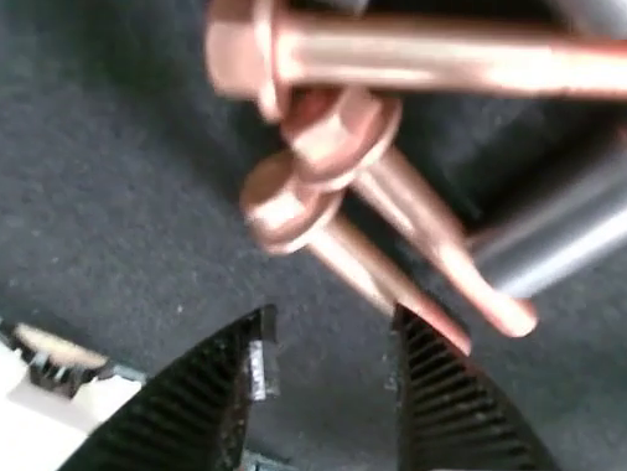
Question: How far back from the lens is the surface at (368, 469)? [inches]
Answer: ~8.1 inches

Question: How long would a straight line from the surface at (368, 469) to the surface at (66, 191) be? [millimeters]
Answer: ~143 millimeters

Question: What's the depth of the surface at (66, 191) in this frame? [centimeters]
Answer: ~14.0 centimeters

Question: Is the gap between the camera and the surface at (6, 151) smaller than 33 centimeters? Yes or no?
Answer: yes

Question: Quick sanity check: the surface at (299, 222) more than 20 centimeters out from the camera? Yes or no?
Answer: no

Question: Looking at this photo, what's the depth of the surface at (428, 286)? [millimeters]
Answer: ~127 millimeters

